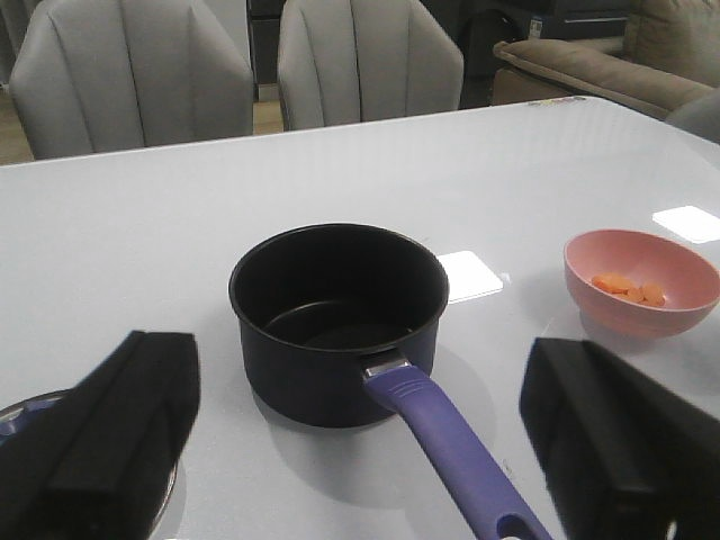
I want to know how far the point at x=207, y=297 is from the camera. That's 544 millimetres.
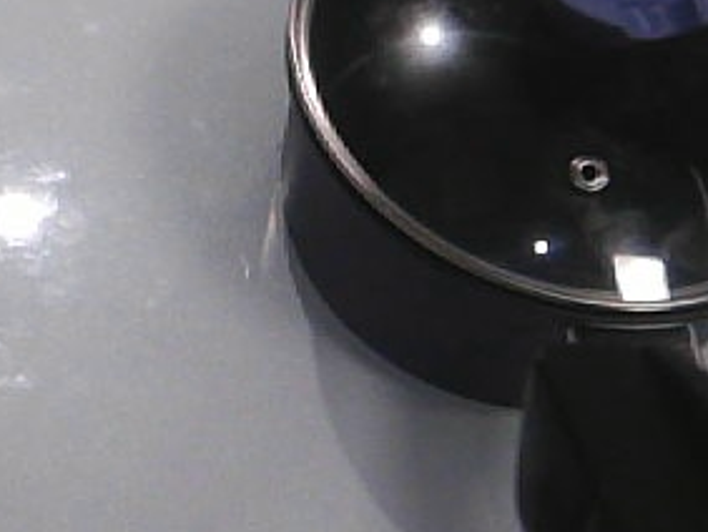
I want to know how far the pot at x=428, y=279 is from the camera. That's 346 millimetres.
